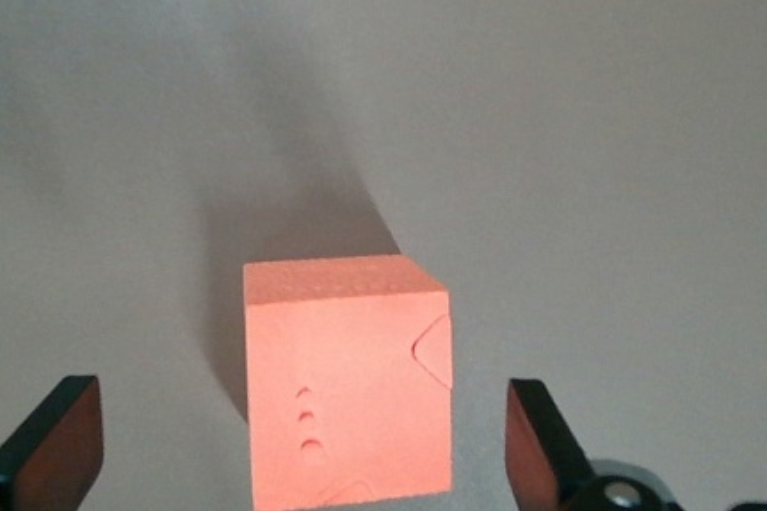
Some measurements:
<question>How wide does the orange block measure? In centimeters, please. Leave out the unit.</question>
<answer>6.0</answer>
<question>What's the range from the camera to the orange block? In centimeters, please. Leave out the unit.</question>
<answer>20.0</answer>
